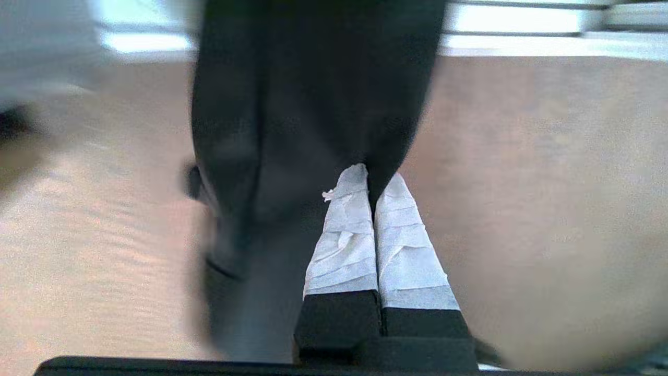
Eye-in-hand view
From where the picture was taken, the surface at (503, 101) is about 69 cm away.
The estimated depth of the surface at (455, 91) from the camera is 64 cm.
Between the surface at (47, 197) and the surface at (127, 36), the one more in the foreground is the surface at (127, 36).
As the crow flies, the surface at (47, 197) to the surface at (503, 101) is 82 cm.
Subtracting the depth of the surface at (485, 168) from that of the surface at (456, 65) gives -14 cm.
